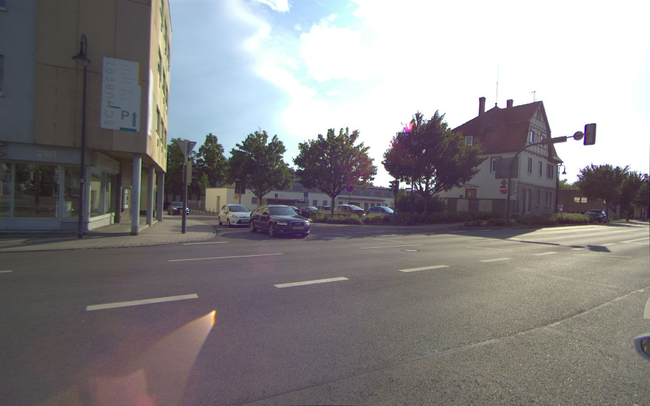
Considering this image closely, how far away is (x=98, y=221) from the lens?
14518 millimetres

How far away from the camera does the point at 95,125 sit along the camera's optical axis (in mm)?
12103

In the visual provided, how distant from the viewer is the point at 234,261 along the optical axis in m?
8.21

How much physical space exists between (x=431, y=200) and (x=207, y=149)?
191ft

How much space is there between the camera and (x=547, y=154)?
37.1 metres

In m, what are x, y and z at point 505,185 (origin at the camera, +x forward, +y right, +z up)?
(26.54, 14.15, 1.51)

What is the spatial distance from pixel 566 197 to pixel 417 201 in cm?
5744

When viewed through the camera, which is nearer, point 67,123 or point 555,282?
point 555,282

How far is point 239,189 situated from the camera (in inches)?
1629

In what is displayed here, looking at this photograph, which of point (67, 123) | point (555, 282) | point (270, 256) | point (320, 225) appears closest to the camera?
point (555, 282)

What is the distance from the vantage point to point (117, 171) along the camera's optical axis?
686 inches

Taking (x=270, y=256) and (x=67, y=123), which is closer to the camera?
(x=270, y=256)

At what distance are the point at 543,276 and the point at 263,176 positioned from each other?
33.3 meters

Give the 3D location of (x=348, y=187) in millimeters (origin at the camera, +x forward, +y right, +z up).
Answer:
(27449, 1710, 1445)

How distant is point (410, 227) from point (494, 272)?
45.8 feet

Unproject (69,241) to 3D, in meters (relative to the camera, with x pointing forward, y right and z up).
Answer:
(10.85, -8.39, -1.14)

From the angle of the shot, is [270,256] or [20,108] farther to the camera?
[20,108]

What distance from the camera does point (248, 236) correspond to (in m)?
14.1

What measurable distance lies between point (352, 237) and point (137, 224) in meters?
9.95

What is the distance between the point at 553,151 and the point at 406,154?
75.9 feet

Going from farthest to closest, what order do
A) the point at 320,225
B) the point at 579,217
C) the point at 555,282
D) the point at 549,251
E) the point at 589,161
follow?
the point at 589,161 > the point at 579,217 > the point at 320,225 > the point at 549,251 > the point at 555,282

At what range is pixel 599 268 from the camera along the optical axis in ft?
26.6

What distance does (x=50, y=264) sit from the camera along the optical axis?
7586 mm
